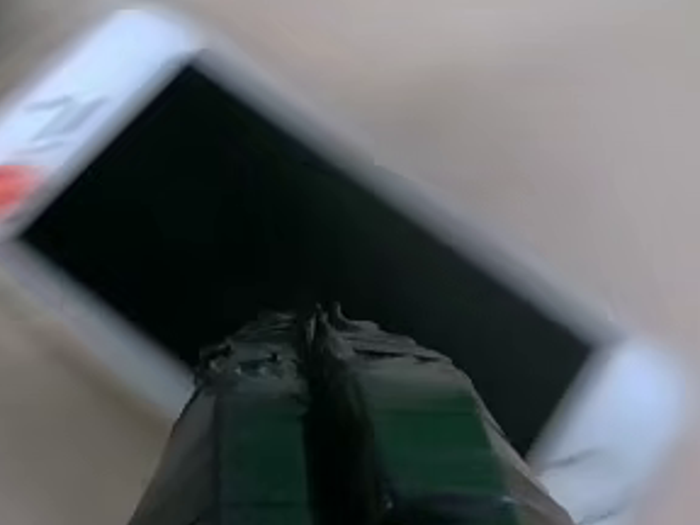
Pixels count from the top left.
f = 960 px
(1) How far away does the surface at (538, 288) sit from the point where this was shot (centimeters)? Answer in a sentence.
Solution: Relative to the camera, the surface at (538, 288) sits at a depth of 16.9 centimeters.
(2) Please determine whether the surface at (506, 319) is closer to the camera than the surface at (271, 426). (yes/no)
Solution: no
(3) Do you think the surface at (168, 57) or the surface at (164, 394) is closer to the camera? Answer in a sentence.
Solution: Of the surface at (168, 57) and the surface at (164, 394), nearest the camera position is the surface at (164, 394).
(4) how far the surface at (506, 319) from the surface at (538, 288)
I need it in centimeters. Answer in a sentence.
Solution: The direct distance between the surface at (506, 319) and the surface at (538, 288) works out to 0.9 centimeters.
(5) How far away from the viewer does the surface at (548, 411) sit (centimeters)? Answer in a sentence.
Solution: The camera sees the surface at (548, 411) at a depth of 15.9 centimeters.
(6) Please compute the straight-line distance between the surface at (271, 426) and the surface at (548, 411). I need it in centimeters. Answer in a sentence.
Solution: The actual distance between the surface at (271, 426) and the surface at (548, 411) is close to 9.7 centimeters.
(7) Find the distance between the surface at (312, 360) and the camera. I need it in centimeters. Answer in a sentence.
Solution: Seen from the camera, the surface at (312, 360) lies at a depth of 8.3 centimeters.
